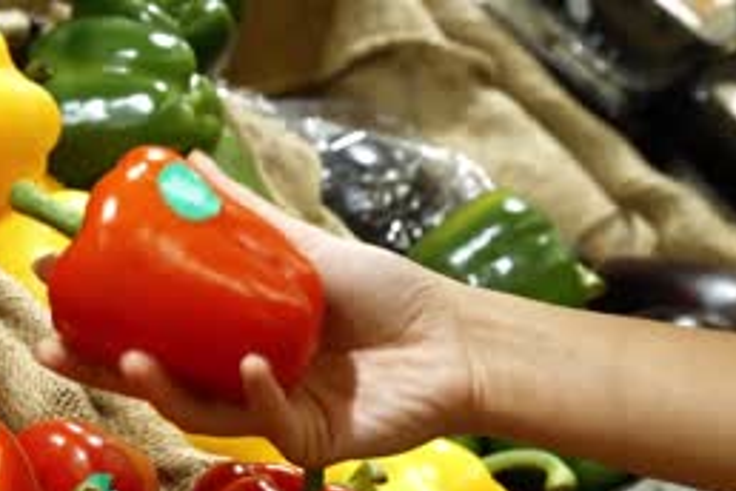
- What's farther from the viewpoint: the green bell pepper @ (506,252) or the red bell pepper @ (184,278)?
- That's the green bell pepper.
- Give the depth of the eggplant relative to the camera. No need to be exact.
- 1.2m, roughly.
